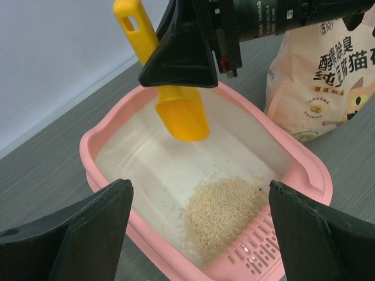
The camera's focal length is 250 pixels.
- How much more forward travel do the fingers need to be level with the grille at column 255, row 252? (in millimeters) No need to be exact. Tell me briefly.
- 35 mm ahead.
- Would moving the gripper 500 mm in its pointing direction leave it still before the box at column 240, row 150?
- No
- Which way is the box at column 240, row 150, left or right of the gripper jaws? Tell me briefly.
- Easy: right.
